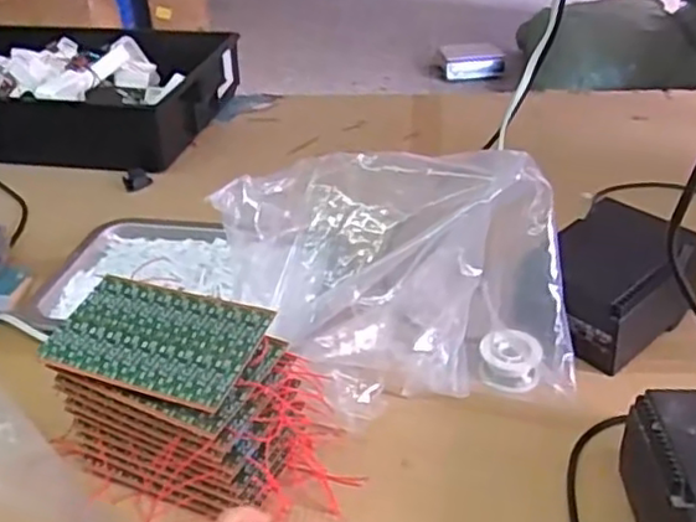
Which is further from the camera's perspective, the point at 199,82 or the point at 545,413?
the point at 199,82

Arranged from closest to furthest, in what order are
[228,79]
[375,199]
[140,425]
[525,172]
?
1. [140,425]
2. [525,172]
3. [375,199]
4. [228,79]

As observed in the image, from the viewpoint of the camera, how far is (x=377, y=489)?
0.587 meters

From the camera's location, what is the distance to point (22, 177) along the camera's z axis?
1.049m

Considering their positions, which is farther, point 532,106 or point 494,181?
point 532,106

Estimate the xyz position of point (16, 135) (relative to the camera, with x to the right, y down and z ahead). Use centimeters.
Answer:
(-47.8, -18.1, 108.9)

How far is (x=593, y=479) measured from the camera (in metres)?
0.580

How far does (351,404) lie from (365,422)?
0.018 metres

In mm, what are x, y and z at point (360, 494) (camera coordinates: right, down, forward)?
(10, 179, 582)

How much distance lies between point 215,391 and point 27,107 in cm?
74.5

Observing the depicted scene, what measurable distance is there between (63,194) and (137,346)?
20.58 inches

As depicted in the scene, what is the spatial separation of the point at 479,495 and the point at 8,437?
38.7 centimetres

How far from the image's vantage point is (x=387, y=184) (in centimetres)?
66.5

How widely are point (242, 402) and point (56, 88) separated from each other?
71.6 cm

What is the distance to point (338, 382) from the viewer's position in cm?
63.2

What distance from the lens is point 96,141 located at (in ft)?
3.446

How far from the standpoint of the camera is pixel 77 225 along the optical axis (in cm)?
93.6

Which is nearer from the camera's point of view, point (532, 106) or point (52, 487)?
point (52, 487)

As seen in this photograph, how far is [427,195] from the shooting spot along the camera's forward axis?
64.6 cm

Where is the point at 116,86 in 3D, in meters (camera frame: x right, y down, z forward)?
(-0.358, -0.270, 1.165)

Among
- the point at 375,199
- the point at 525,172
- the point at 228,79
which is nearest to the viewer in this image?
the point at 525,172

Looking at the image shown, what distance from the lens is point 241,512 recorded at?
47.4 cm

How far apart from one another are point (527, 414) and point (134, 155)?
654 mm
